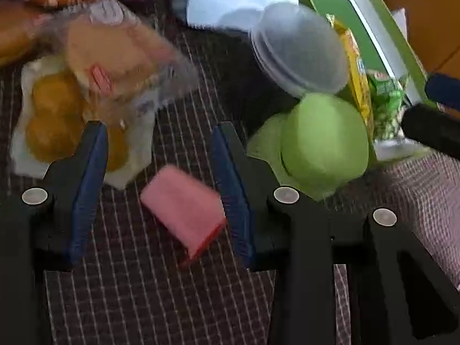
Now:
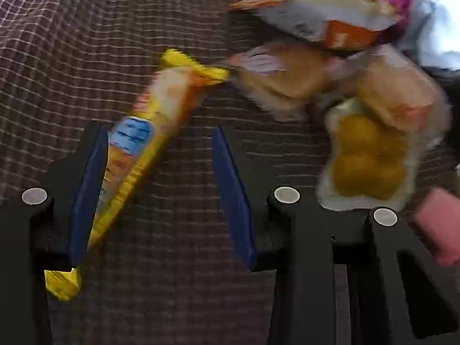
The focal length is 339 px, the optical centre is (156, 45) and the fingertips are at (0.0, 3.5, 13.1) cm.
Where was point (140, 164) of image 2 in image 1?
out of view
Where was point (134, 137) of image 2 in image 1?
out of view
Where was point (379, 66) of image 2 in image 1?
[83, 23]
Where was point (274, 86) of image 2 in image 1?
out of view
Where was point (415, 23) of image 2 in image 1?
out of view
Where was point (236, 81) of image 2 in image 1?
out of view
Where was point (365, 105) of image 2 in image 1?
[66, 64]
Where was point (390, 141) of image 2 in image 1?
[85, 103]
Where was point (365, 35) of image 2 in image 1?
out of view
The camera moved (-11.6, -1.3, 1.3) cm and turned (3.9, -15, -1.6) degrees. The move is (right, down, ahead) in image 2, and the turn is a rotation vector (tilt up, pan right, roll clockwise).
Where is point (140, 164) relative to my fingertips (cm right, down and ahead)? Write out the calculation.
Match in image 1: out of view, so can't triangulate
Depth by eye: about 13.4 cm
Right of the camera: about -0.7 cm
Down from the camera: about 4.9 cm
From the fingertips = (right, down, depth) - fingertips = (-0.7, 4.9, 13.4) - (0.0, 3.5, 13.1) = (-0.7, 1.4, 0.3) cm
Between the fingers? maybe
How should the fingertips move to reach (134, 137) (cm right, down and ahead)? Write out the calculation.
Match in image 1: out of view, so can't triangulate
Depth by eye: about 13.9 cm
Right of the camera = (x - centre x) * depth / focal length = (134 - 156) * 13.9 / 339 = -0.9 cm
Down from the camera = (y - centre y) * depth / focal length = (137 - 45) * 13.9 / 339 = 3.8 cm
From the fingertips = (right, down, depth) - fingertips = (-0.9, 3.8, 13.9) - (0.0, 3.5, 13.1) = (-0.9, 0.3, 0.8) cm
Between the fingers? maybe
